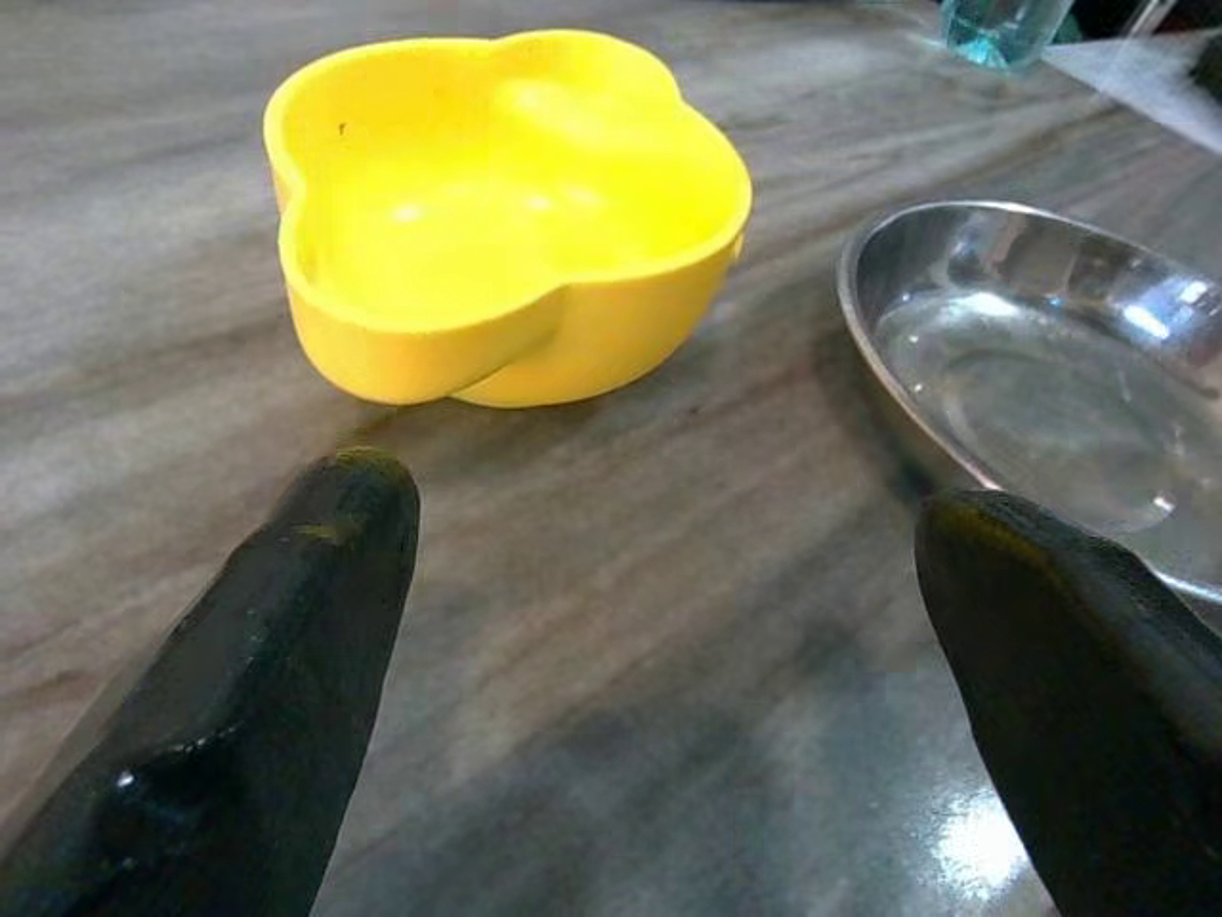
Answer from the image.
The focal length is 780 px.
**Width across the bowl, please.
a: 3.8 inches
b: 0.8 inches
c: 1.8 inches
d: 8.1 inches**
a: 3.8 inches

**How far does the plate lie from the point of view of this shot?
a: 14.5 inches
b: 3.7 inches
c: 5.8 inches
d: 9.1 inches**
d: 9.1 inches

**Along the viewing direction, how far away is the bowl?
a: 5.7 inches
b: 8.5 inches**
b: 8.5 inches

